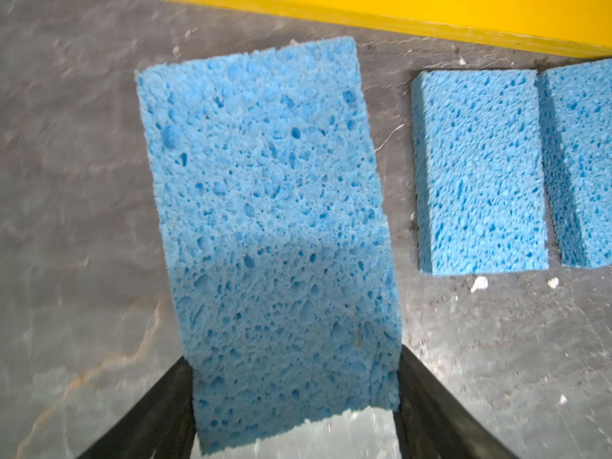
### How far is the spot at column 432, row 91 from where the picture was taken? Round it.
16cm

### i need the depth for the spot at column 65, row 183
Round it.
15cm

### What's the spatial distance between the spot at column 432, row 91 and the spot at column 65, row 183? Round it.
24cm

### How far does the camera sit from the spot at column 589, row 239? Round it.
17cm

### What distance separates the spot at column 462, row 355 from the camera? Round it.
18cm

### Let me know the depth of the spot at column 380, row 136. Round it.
17cm

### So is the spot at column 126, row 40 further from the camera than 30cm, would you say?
No

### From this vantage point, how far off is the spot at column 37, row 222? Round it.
15cm

